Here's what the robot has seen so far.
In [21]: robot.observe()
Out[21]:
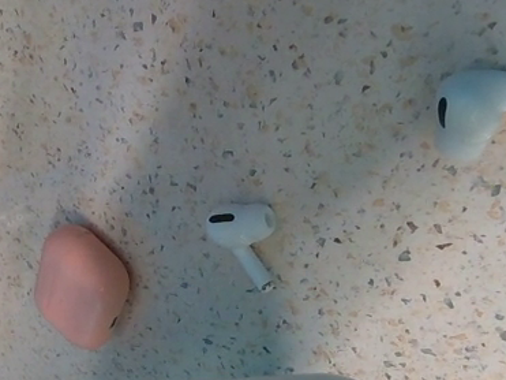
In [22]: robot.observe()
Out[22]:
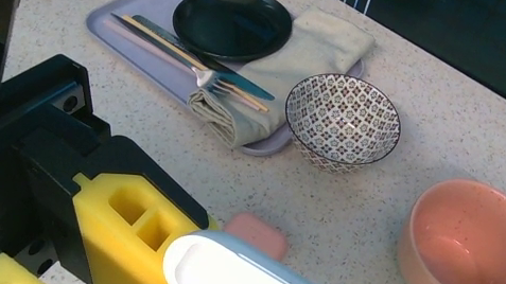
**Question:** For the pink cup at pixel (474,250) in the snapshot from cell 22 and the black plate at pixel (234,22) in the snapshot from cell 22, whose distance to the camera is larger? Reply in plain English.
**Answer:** The black plate.

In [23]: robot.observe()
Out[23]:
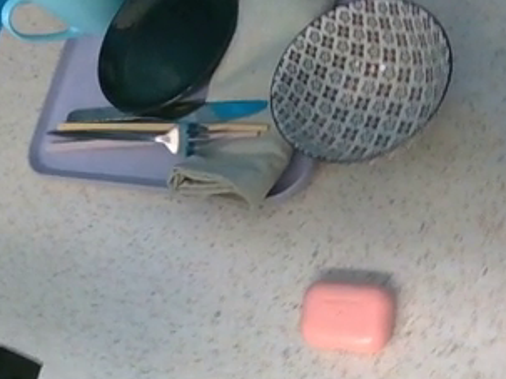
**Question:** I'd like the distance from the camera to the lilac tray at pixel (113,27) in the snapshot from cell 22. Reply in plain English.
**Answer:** Its depth is about 0.515 m.

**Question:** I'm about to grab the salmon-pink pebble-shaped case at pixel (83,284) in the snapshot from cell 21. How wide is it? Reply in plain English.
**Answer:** Just about 0.046 m.

